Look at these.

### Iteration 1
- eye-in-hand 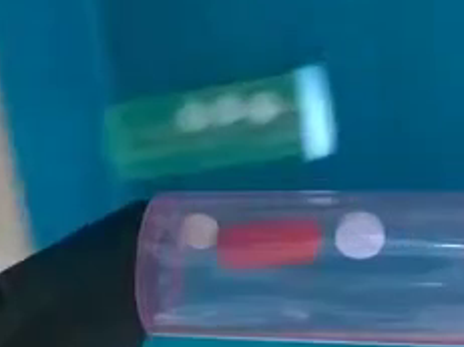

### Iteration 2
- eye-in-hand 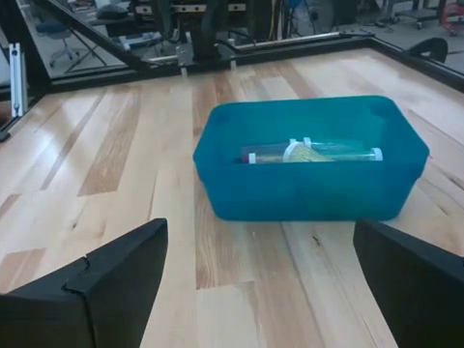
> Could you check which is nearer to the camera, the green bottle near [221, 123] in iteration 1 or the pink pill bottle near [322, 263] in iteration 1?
the pink pill bottle
